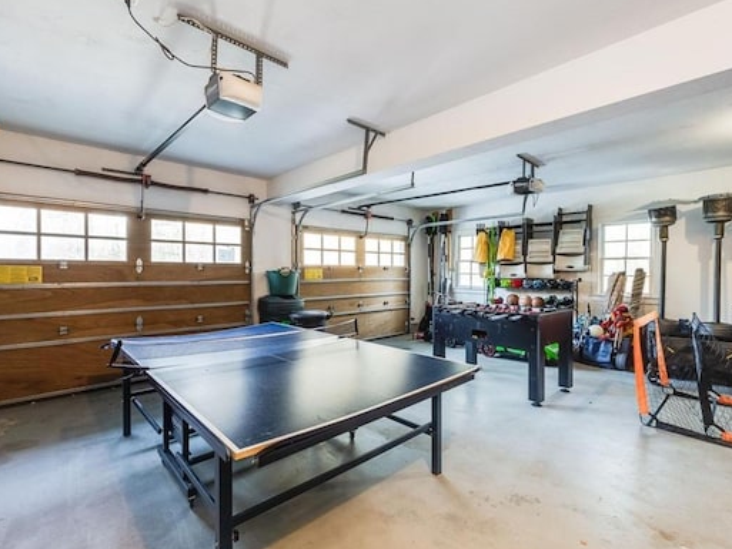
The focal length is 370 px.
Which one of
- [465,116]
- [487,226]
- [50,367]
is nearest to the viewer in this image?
[465,116]

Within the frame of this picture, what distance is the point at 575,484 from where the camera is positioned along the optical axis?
238 centimetres

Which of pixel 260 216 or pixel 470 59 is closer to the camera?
pixel 470 59

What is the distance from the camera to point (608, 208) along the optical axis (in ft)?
18.8

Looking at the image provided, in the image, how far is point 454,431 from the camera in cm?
319

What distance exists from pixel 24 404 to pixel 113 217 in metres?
2.13

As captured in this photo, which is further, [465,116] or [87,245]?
[87,245]

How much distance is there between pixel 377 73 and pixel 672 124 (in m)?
2.89

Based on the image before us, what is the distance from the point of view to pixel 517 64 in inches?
93.7

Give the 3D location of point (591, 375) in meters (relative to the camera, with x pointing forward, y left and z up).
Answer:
(4.79, -2.98, -1.33)

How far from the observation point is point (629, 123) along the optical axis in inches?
130

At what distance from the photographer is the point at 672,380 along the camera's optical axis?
14.9ft

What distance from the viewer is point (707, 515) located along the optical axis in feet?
6.67

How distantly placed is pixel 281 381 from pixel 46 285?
138 inches

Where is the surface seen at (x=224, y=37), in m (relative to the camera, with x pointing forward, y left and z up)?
(2.18, 0.80, 1.36)

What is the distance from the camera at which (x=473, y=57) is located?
2.32 metres

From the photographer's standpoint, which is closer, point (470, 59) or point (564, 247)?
point (470, 59)

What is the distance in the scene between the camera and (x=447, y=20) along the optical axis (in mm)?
1987

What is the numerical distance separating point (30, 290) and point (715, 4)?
5.86 metres

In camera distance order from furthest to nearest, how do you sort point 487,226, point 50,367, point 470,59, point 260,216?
point 487,226, point 260,216, point 50,367, point 470,59

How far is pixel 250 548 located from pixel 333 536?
412mm

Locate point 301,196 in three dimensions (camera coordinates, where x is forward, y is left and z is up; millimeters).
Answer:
(5065, 845, 1056)

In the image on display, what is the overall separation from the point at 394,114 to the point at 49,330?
4.22m
